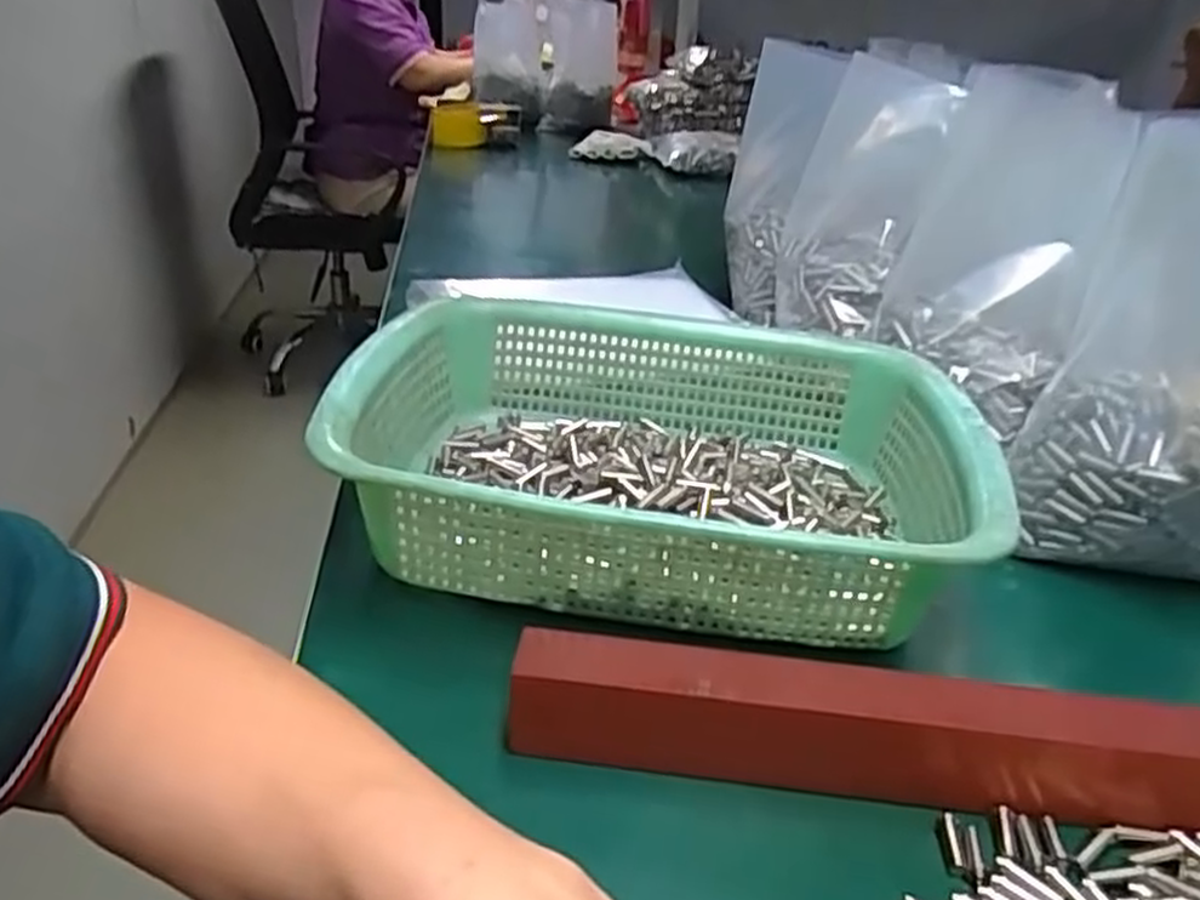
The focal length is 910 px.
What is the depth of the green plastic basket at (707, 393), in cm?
45.0
